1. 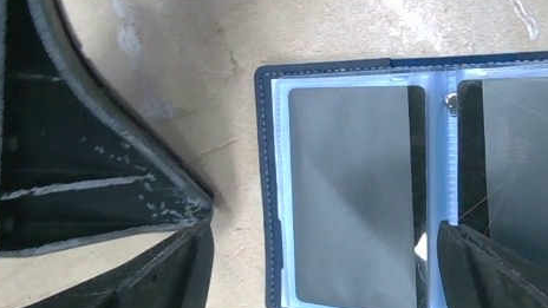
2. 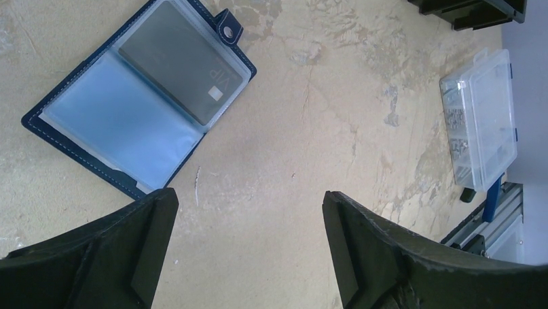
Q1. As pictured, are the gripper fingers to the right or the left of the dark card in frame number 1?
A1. Left

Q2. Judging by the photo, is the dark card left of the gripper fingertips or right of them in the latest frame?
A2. Left

